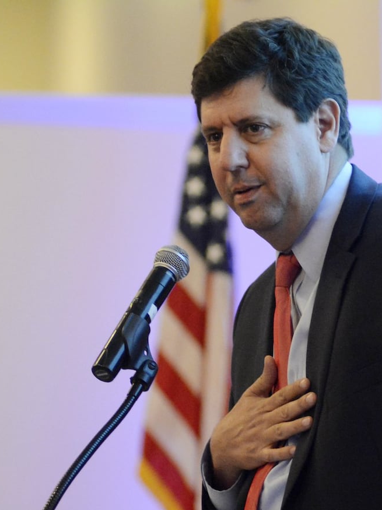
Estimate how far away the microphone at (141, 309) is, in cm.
685.6
